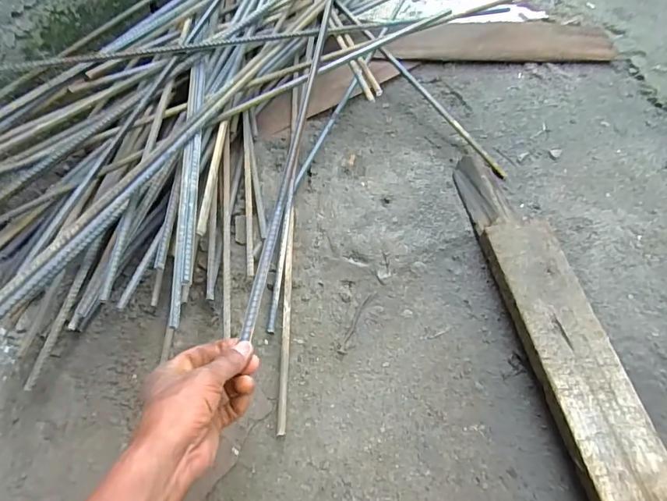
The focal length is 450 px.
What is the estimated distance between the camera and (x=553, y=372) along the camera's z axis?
1.801 ft

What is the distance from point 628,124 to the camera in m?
0.809

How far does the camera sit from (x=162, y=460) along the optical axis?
327mm

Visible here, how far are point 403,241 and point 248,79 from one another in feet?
1.124

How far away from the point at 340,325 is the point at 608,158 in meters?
0.544

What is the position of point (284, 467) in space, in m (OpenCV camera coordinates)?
(-0.059, 0.264, 0.551)

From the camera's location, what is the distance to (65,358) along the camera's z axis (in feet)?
1.975

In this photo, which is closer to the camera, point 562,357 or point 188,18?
point 562,357

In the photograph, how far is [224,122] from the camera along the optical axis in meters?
0.653

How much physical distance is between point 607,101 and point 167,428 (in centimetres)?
91.1

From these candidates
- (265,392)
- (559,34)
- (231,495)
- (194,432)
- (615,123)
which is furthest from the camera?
(559,34)

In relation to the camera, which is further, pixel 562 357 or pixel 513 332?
pixel 513 332

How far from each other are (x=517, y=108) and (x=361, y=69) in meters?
0.321

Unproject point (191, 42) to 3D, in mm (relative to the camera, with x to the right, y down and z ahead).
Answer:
(-224, -326, 710)

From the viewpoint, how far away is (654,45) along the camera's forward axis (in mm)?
920

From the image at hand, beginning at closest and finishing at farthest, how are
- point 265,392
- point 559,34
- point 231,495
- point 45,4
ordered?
point 231,495, point 265,392, point 45,4, point 559,34

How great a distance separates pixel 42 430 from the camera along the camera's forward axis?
56.4 cm

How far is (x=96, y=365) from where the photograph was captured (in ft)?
1.993

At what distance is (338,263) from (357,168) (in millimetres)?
179

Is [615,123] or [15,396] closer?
[15,396]

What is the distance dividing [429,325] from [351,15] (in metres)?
0.591

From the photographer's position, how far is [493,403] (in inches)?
22.99

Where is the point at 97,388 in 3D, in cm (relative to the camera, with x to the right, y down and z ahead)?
(-31.1, 18.1, 59.3)
